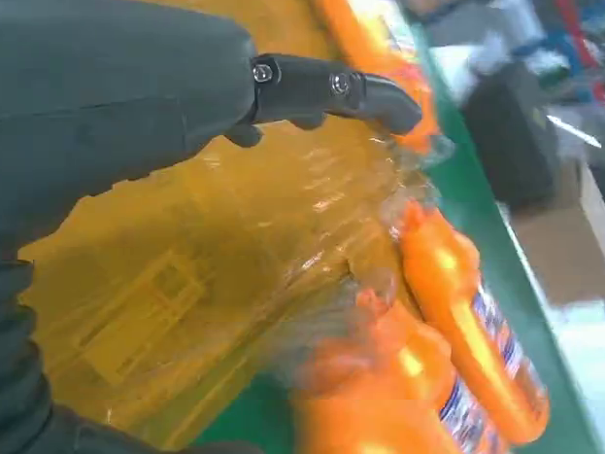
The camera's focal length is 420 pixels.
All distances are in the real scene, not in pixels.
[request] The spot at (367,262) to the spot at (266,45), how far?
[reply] 21.7 cm
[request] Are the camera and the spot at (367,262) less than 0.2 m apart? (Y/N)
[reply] N
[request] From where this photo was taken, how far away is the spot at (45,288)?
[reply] 19.8 cm
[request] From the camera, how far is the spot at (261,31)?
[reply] 37.5 cm
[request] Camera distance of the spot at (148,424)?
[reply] 20.9 cm
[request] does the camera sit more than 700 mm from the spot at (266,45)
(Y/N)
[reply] N
